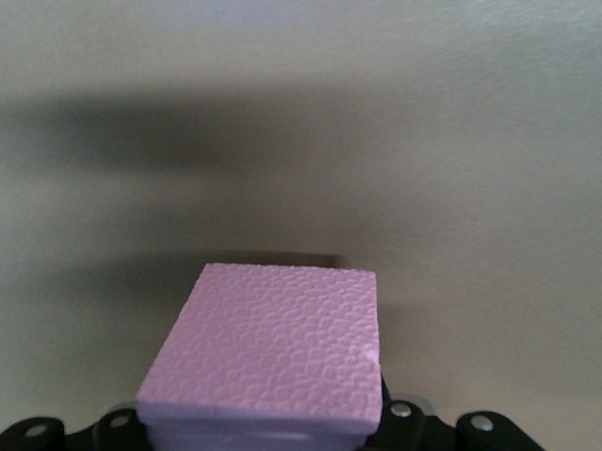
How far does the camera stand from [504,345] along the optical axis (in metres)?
0.181

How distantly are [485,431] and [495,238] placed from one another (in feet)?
0.270

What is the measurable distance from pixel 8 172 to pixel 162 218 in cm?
7.0

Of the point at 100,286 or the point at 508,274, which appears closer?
the point at 508,274

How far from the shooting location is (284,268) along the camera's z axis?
0.152 m

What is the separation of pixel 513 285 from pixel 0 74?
0.717ft

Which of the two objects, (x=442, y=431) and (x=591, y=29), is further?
(x=591, y=29)

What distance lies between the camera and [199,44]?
0.508 ft

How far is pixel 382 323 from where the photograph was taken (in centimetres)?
18.5

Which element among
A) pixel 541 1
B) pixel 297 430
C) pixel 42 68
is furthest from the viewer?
pixel 42 68

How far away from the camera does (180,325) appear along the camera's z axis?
128 millimetres

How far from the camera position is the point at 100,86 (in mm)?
166

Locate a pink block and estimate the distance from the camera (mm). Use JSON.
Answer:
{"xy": [267, 350], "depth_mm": 118}

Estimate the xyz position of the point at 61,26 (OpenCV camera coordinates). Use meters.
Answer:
(-0.089, -0.074, 0.160)

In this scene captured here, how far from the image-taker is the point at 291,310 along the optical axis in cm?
13.1

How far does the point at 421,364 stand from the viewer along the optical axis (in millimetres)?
190

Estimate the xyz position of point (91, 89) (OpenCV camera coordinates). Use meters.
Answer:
(-0.081, -0.053, 0.167)

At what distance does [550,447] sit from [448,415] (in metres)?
0.048
